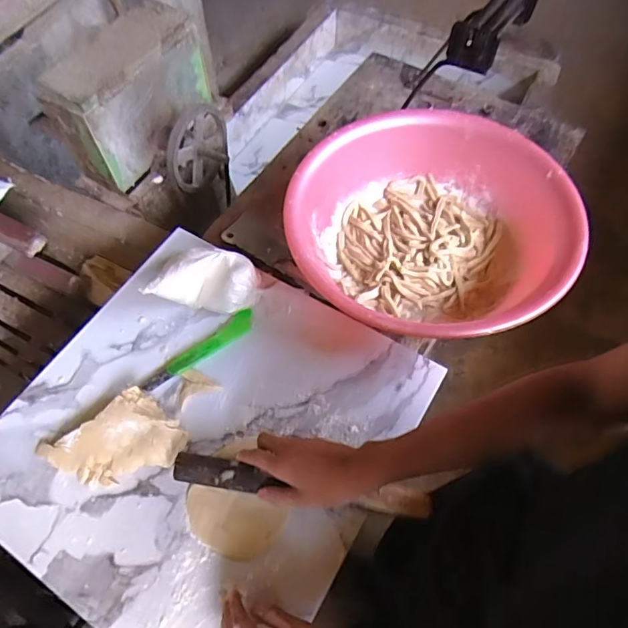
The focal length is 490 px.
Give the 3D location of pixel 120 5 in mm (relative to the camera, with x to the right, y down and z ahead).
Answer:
(-708, -1131, 1794)

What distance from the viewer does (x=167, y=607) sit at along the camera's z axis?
563 millimetres

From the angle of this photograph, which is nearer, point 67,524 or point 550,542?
point 550,542

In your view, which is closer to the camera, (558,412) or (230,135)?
(558,412)

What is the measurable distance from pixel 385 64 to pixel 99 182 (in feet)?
2.307

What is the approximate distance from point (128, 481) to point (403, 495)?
13.78 inches

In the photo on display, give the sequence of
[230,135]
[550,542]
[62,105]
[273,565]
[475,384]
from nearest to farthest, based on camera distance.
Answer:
[550,542] → [273,565] → [62,105] → [475,384] → [230,135]

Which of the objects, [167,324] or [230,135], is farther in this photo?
[230,135]

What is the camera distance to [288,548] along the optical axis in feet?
1.906

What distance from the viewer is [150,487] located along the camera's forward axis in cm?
63.0

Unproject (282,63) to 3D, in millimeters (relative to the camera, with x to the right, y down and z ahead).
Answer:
(-144, -1139, 2230)

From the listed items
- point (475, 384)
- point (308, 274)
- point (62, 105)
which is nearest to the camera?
point (308, 274)

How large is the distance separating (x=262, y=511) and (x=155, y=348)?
0.292 metres

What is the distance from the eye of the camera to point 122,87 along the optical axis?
3.251 feet

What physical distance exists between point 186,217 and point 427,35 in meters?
1.776

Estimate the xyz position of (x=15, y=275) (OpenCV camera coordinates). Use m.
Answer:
(-0.775, -0.100, 1.273)

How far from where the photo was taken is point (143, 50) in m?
1.026

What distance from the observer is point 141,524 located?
60.9cm

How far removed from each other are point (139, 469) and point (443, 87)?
0.967 m

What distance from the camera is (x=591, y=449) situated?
17.11 inches

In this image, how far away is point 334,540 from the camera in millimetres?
588

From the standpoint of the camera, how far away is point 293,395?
68.8cm

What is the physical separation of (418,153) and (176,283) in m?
0.477
